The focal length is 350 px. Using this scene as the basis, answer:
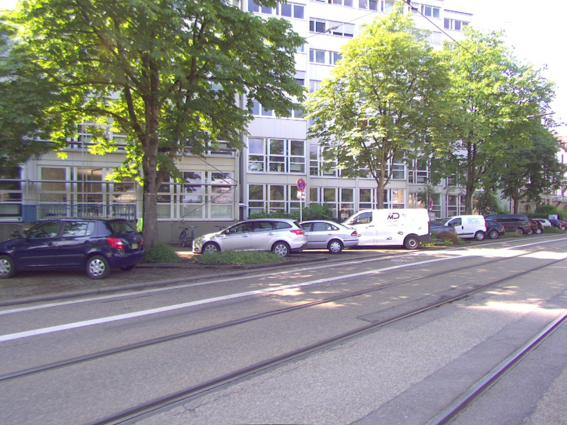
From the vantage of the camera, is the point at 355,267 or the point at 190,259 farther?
the point at 190,259

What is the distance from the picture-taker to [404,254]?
527 inches

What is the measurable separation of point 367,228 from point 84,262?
12514mm

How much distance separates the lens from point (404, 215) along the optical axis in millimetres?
17410

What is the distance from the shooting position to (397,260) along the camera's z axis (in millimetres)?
11695

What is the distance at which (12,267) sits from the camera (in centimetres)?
908

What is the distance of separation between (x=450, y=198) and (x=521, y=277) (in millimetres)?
42065

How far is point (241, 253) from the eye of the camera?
429 inches

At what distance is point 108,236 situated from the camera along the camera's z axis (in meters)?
8.83

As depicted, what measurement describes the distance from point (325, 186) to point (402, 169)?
866 centimetres

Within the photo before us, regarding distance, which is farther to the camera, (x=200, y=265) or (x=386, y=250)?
(x=386, y=250)

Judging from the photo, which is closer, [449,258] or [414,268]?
[414,268]

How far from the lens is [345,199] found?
33.3 metres

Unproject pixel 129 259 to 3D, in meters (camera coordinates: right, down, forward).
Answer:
(-3.92, 1.14, 8.80)

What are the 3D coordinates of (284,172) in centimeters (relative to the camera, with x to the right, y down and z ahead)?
(6, -329, 2970)

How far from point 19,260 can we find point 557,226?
1847 inches

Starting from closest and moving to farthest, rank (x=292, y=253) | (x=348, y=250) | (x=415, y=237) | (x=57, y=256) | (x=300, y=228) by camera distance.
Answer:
1. (x=57, y=256)
2. (x=292, y=253)
3. (x=300, y=228)
4. (x=348, y=250)
5. (x=415, y=237)

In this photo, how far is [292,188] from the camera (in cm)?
2990

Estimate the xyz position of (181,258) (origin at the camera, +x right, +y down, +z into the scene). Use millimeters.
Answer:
(-3169, 1370, 10716)

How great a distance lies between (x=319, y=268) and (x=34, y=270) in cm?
747

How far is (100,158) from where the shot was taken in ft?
63.9

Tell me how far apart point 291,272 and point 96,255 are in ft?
16.4

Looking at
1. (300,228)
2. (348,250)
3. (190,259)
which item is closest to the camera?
(190,259)
